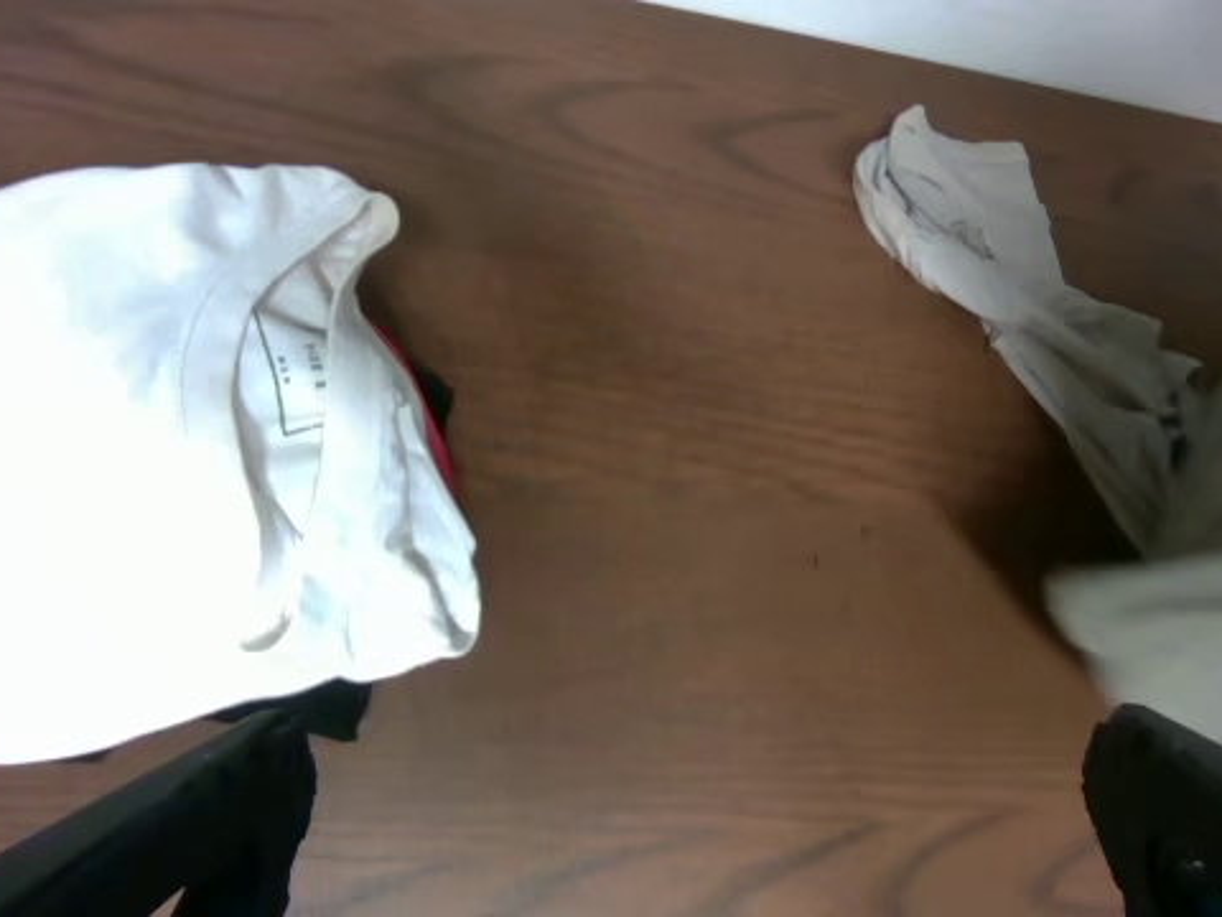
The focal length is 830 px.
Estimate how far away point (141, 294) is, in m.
0.282
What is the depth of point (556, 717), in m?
0.424
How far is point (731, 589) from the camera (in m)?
0.469
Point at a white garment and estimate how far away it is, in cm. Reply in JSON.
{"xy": [179, 538], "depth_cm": 28.2}
